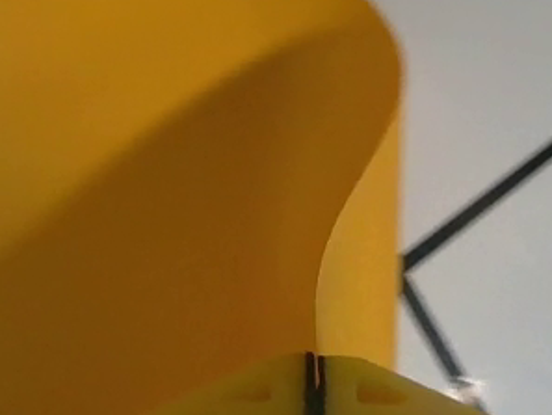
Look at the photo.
Give me the range from the camera to point (x=242, y=363). Report lengths in cm.
=> 13.5 cm
What's the depth of point (x=499, y=227) in this frame? Report lengths in cm.
=> 16.2 cm
Measure the paper located at (x=86, y=103) to point (x=183, y=352), straight line. Report lengths in cm.
=> 4.7 cm
